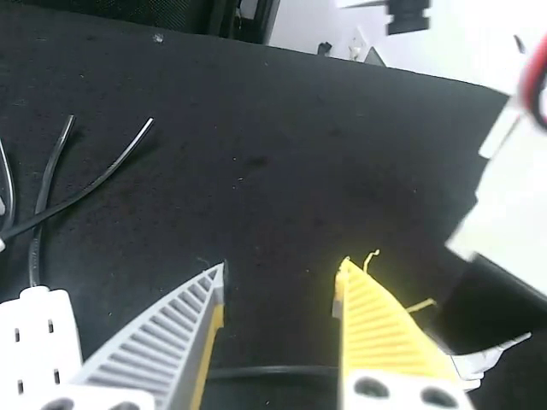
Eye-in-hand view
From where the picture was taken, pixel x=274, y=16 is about 119.8cm away.
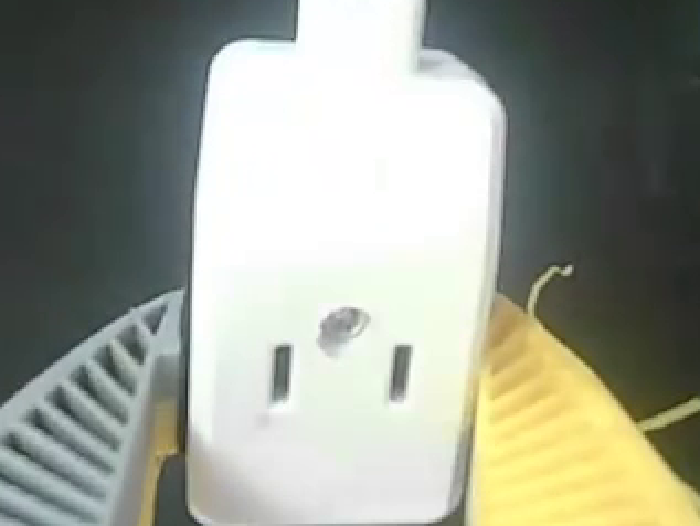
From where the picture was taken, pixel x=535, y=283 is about 26.7cm away.
